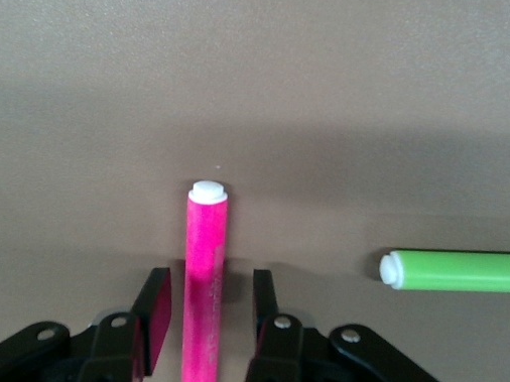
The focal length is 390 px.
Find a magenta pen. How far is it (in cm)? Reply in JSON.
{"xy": [206, 240], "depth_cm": 14.8}
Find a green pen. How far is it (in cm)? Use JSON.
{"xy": [475, 271], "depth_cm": 15.2}
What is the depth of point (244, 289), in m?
0.168
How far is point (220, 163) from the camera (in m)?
0.158
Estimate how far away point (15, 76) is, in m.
0.153
